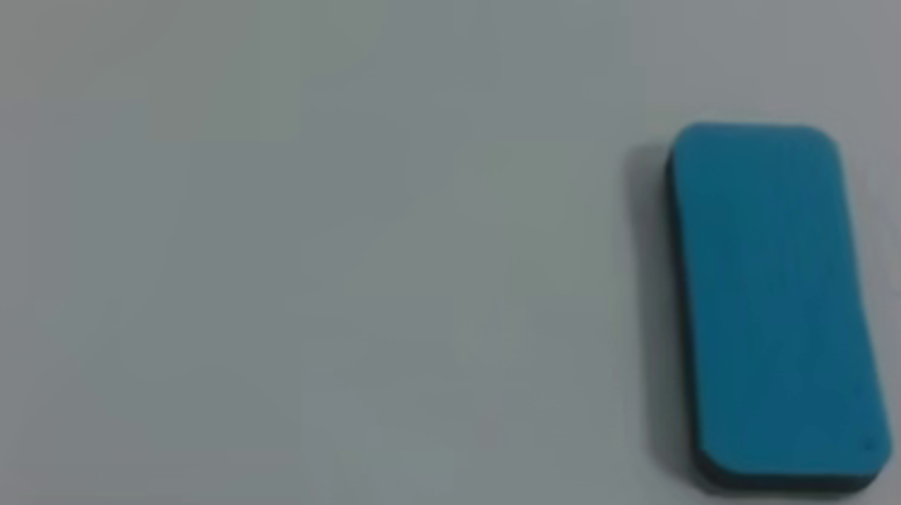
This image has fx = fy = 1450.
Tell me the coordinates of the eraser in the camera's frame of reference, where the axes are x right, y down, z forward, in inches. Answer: (3.4, 1.5, 15.5)
